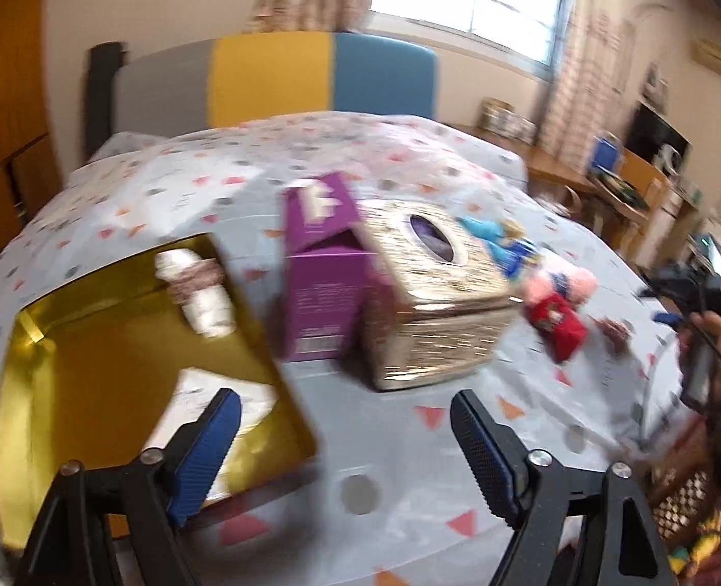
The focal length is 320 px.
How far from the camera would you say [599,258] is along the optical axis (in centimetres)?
55.5

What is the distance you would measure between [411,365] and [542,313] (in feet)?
0.722

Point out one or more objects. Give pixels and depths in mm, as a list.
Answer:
- rolled cloth (199, 291): 287 mm
- packet (193, 393): 215 mm
- gold tray (91, 357): 237 mm

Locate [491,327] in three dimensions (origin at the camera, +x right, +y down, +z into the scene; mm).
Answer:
(113, 28, 253)

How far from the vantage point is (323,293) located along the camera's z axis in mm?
236

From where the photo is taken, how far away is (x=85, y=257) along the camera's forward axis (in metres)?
0.348

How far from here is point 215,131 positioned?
31.46 inches

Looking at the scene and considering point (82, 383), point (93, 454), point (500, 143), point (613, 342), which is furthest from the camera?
point (500, 143)

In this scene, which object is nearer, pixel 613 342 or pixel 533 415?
pixel 533 415

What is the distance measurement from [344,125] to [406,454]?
0.839 meters

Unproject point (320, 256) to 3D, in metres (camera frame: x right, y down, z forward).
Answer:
(-0.027, -0.025, 0.213)

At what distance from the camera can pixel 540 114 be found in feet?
4.194

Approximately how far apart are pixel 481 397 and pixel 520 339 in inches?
4.29

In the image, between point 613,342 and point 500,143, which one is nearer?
point 613,342

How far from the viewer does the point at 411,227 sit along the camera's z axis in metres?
0.290

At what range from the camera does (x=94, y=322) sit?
270mm

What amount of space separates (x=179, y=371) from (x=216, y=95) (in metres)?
0.931

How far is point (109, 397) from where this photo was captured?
0.696 feet
